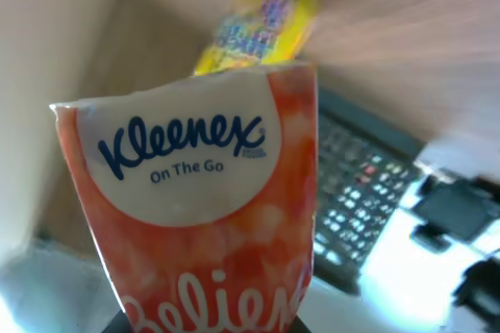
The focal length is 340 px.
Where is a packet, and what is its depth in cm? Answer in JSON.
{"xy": [192, 152], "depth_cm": 6.4}
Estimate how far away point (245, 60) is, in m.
0.22
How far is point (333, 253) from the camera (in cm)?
58.0
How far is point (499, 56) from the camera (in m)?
0.15
